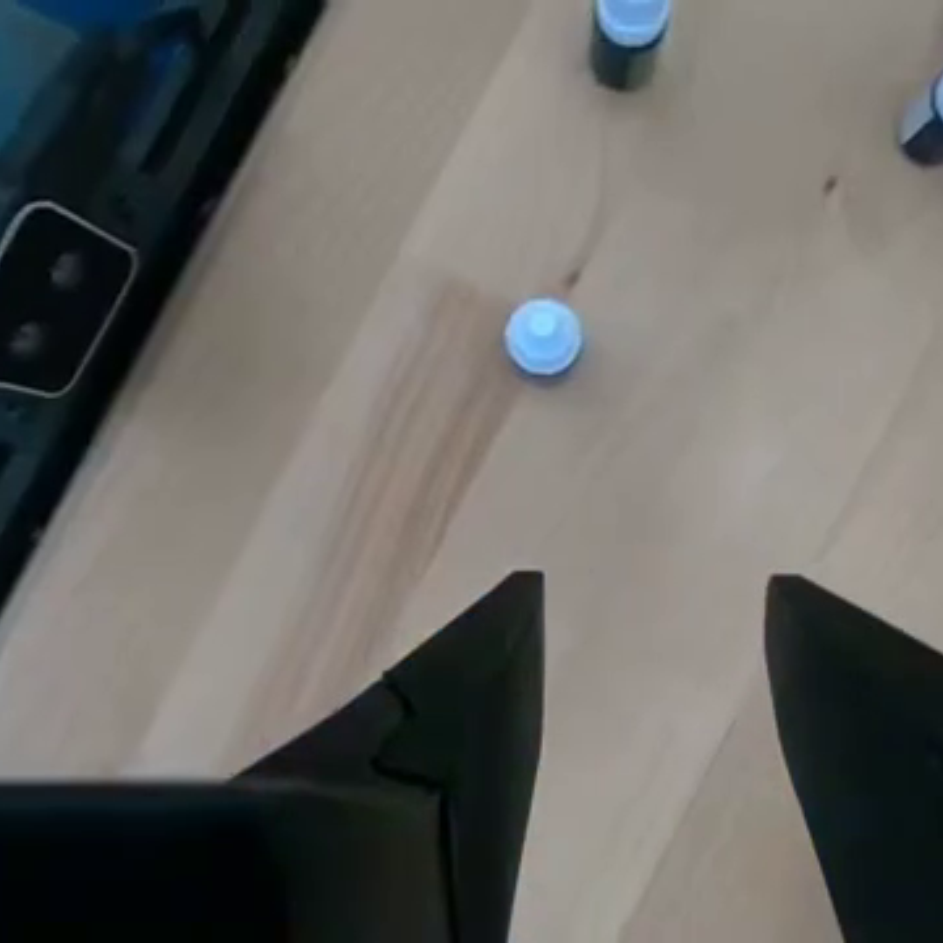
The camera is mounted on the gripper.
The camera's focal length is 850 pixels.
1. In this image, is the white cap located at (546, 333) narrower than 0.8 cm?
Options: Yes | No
No
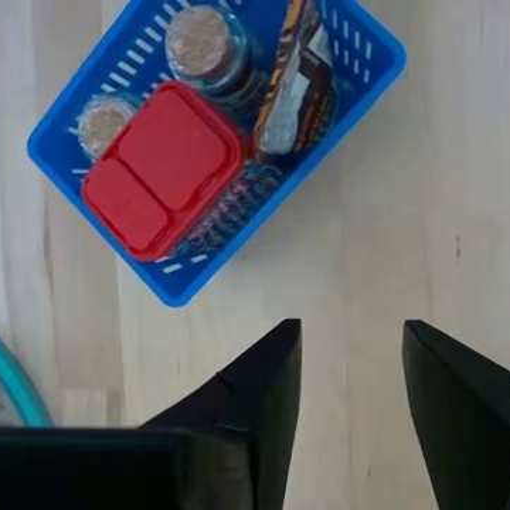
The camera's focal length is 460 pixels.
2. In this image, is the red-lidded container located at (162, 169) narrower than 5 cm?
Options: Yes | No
No
